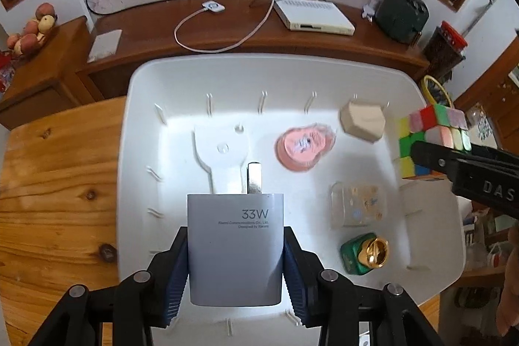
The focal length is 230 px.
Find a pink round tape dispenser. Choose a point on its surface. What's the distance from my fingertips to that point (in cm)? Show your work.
Where the fingertips would meet: pixel (233, 234), depth ≈ 13.1 cm
Pink round tape dispenser: pixel (304, 149), depth ≈ 22.6 cm
Forward = object depth − fingertip depth = 22.6 − 13.1 = 9.5 cm
Right of the fingertips ≈ 7.2 cm
Down from the fingertips ≈ -6.1 cm
Straight-line distance = √(forward² + right² + down²) = √(9.5² + 7.2² + (-6.1)²) = 13.4 cm
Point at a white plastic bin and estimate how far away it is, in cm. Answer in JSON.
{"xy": [145, 120], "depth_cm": 19.0}
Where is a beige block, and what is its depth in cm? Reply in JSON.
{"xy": [363, 120], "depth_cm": 23.6}
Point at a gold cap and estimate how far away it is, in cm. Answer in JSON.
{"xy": [366, 255], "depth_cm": 17.1}
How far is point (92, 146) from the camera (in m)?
0.235
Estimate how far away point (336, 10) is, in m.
0.753
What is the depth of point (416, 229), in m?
0.204
